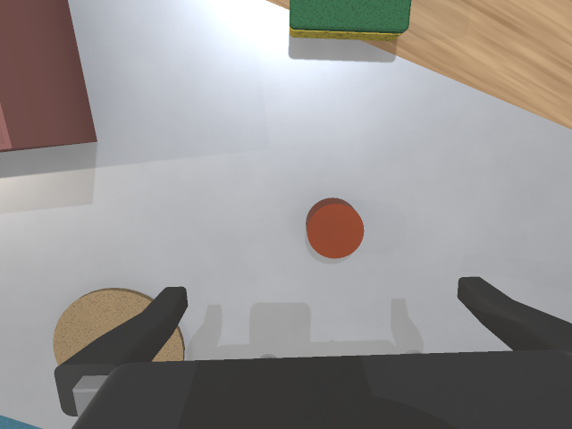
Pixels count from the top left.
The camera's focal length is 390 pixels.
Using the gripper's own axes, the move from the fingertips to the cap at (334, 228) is 0.5 in right, 0.2 in up and 3.0 in forward.
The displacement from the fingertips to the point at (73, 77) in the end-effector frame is 5.1 in left, 3.4 in up and 3.4 in forward.
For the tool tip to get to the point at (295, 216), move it 0.3 in left, 0.2 in up and 3.8 in forward.
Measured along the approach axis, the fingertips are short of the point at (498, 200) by 3.8 in.
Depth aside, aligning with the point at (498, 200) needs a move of 4.5 in right and 0.6 in up.
